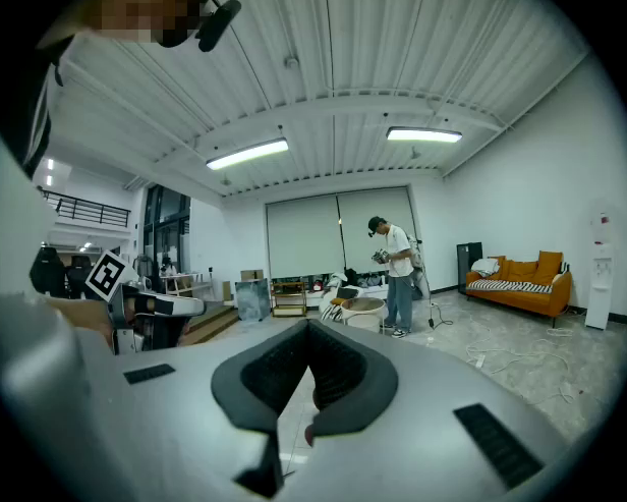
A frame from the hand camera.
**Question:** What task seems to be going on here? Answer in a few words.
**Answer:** Handling a handheld device

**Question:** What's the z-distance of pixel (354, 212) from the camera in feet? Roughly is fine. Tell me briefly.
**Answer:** Maybe 11 ft.

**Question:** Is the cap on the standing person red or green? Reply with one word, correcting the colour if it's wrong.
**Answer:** Black

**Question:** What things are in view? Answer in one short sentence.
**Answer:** A gripper, a standing person, a sofa, a water dispenser, a black-and-white marker, ceiling lights and cables on the floor are in view.

